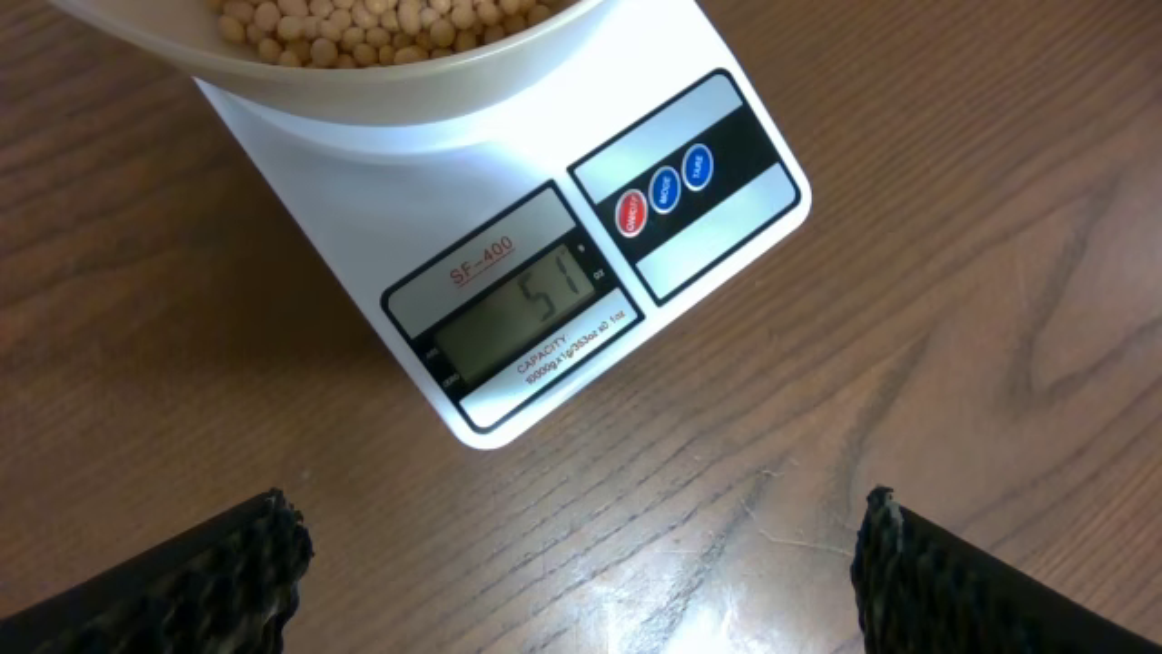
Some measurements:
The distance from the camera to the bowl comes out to 120 mm.
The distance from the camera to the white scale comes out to 192 mm.
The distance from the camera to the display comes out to 190 mm.
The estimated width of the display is 20 mm.
